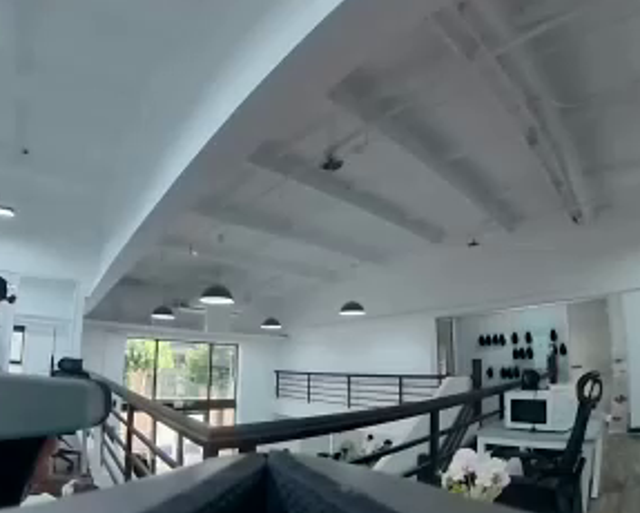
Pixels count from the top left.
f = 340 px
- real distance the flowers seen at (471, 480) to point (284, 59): 4 ft
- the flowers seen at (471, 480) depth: 2 ft
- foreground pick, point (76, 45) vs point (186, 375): point (76, 45)
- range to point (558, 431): 6 ft
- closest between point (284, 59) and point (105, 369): point (284, 59)
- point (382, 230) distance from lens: 20 ft
